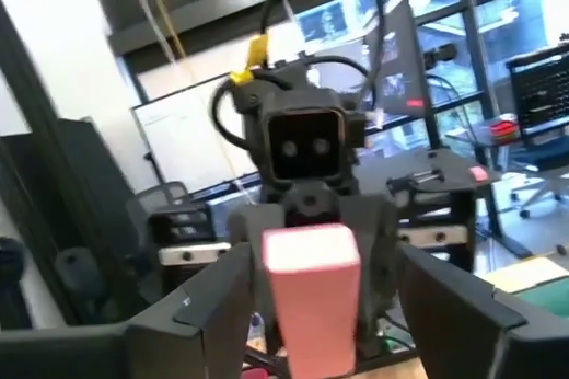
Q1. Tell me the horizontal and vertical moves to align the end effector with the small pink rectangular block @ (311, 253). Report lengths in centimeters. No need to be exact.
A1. Left: 1cm / up: 1cm.

